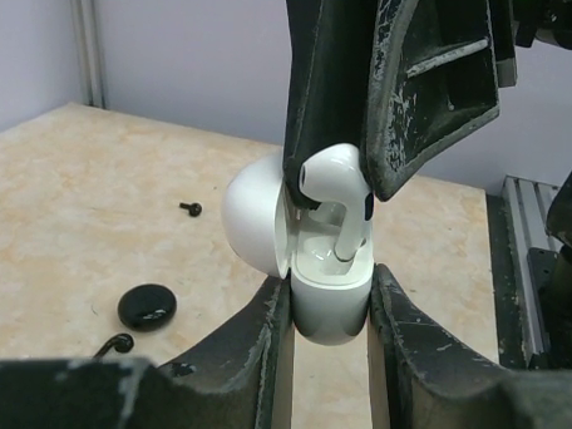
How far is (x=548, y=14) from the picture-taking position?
0.757ft

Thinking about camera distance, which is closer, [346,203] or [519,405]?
[519,405]

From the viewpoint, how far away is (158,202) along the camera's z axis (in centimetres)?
61.3

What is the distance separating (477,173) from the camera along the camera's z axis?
767 millimetres

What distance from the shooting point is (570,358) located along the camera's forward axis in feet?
1.388

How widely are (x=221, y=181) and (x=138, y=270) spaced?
208mm

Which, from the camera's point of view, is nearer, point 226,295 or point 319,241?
point 319,241

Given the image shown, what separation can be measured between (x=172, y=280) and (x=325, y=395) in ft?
0.638

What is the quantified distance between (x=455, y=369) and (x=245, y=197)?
0.064 metres

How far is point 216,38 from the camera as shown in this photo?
0.798 metres

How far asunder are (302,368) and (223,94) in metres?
0.557

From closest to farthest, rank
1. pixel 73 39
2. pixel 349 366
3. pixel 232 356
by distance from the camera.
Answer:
pixel 232 356 → pixel 349 366 → pixel 73 39

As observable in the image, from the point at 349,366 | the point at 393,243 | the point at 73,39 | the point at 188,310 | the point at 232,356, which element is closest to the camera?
the point at 232,356

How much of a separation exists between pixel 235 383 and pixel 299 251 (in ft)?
0.192

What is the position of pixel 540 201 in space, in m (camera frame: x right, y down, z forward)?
(0.374, -0.019, 0.690)

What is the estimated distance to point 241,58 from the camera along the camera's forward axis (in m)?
0.799

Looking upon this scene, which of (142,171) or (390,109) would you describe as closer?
(390,109)

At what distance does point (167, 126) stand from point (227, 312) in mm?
457

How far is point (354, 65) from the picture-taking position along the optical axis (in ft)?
0.440

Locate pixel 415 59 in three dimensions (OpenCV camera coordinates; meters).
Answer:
(0.035, -0.042, 0.130)

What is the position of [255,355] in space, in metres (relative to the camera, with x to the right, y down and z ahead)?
(-0.005, 0.023, 0.082)

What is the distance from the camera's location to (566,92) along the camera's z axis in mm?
667

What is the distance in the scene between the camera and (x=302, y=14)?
0.446ft
